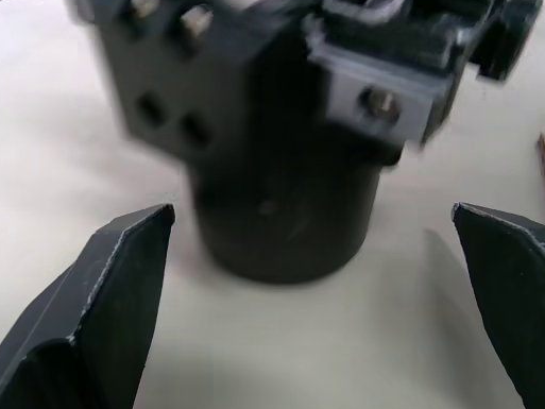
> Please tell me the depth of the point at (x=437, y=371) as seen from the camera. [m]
0.088
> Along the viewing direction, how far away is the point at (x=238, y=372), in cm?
9.0
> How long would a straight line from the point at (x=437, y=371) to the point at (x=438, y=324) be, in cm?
1.1
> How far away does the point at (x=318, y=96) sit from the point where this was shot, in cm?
6.7
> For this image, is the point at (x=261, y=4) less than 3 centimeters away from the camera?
No
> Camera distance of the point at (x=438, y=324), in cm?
9.6
